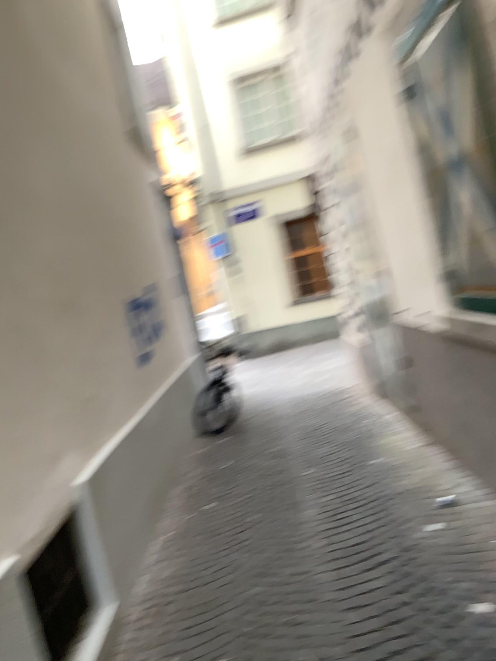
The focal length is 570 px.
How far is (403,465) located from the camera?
4.06 meters

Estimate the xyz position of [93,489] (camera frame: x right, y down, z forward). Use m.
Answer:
(-0.73, 0.75, 2.69)

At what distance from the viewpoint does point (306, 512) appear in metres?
3.66

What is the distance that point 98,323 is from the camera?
3.62 metres

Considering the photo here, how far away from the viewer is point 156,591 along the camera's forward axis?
2944 mm

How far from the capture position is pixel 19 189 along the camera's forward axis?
8.97 feet

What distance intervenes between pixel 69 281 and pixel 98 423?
2.64 feet

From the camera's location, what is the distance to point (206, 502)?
4118 mm

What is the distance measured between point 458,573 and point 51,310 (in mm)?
2269

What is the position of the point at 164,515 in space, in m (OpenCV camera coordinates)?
(-0.58, 1.29, 3.96)

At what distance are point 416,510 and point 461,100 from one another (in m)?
2.22

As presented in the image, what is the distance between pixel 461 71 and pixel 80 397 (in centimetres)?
238

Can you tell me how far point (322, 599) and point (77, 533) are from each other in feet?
3.84

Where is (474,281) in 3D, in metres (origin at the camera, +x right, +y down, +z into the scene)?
(1.15, -0.25, 2.87)

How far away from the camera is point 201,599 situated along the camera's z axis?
282cm

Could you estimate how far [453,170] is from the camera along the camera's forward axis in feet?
9.18

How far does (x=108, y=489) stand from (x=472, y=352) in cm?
213

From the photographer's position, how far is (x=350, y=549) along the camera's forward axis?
305 centimetres

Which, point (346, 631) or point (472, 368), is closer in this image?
point (346, 631)
